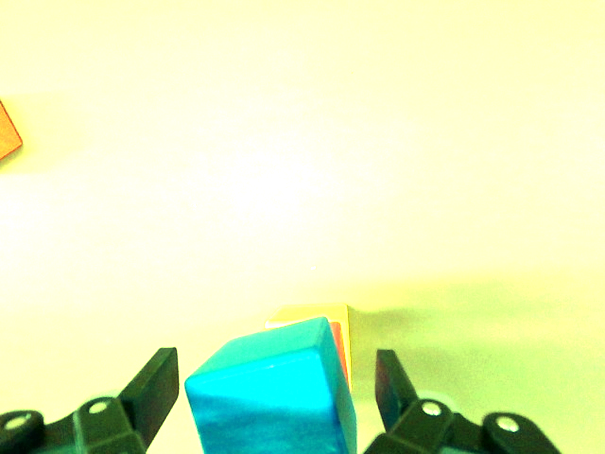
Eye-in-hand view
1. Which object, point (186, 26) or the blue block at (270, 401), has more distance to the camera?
Point (186, 26).
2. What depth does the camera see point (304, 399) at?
121 millimetres.
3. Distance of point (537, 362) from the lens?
247 millimetres.
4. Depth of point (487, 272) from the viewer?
252 millimetres.
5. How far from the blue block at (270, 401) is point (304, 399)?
12 millimetres.
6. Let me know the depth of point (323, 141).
267 millimetres.
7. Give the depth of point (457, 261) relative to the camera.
255 millimetres.
